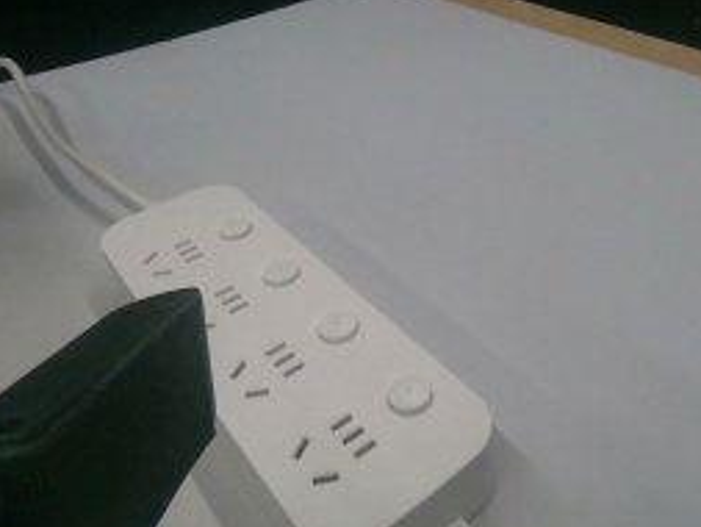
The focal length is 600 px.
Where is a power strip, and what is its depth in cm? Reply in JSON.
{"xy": [356, 425], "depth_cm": 18.8}
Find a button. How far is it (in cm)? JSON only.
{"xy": [408, 395], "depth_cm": 19.4}
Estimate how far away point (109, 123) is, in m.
0.43
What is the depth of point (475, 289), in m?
0.28
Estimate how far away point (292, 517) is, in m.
0.17
